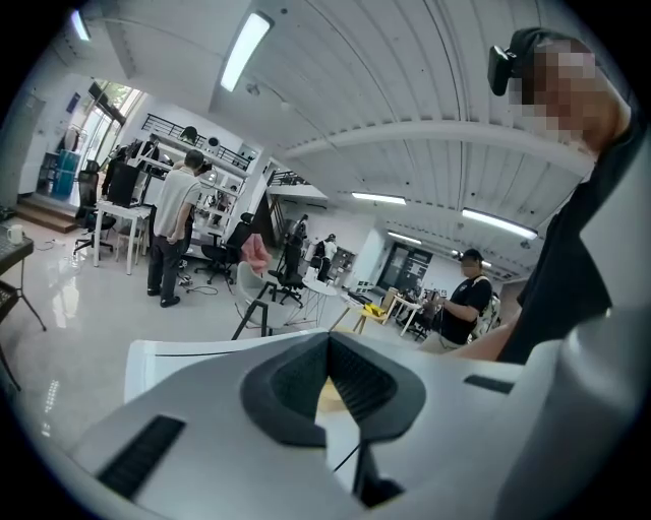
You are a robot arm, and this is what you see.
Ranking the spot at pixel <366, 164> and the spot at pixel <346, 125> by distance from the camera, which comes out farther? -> It's the spot at pixel <366, 164>.
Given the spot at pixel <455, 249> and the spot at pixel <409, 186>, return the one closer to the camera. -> The spot at pixel <409, 186> is in front.
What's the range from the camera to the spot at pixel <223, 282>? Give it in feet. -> It's roughly 7.3 feet from the lens.
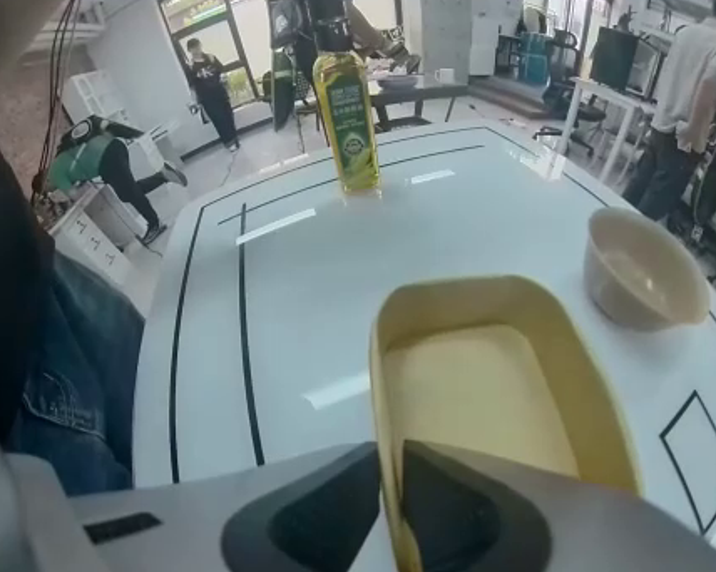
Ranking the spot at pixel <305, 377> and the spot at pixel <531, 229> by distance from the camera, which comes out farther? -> It's the spot at pixel <531, 229>.
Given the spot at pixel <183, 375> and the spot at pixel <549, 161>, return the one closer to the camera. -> The spot at pixel <183, 375> is in front.
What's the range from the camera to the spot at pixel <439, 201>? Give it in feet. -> It's roughly 0.9 feet from the lens.
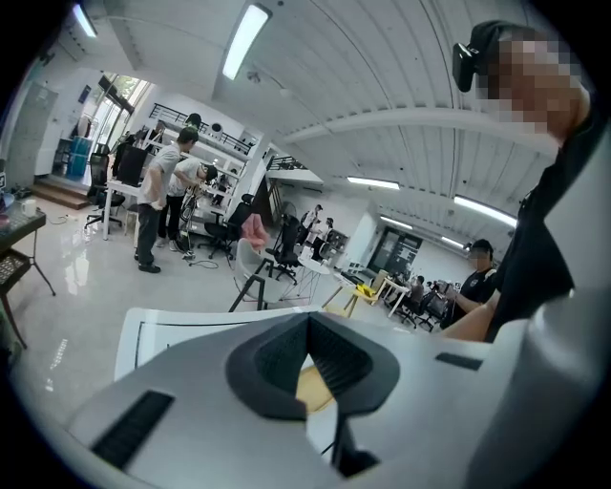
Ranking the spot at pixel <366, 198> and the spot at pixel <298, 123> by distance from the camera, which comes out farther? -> It's the spot at pixel <366, 198>.
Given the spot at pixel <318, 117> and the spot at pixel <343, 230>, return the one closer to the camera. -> The spot at pixel <318, 117> is in front.
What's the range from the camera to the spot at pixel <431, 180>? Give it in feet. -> It's roughly 7.0 feet from the lens.
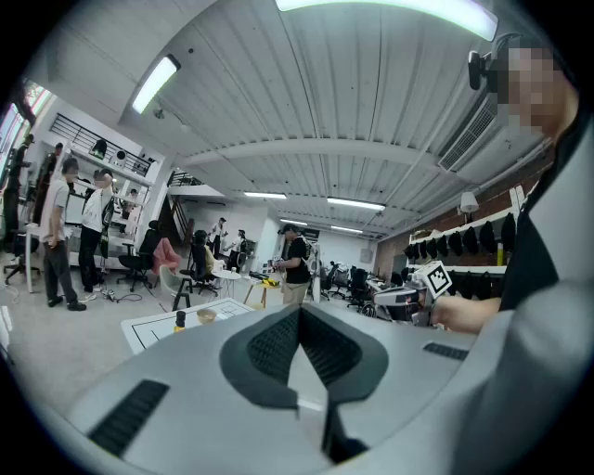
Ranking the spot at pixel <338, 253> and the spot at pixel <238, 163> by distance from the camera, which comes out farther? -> It's the spot at pixel <338, 253>.
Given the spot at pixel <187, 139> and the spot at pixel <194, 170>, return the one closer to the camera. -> The spot at pixel <187, 139> is in front.
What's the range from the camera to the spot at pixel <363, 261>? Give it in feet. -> It's roughly 17.2 feet from the lens.
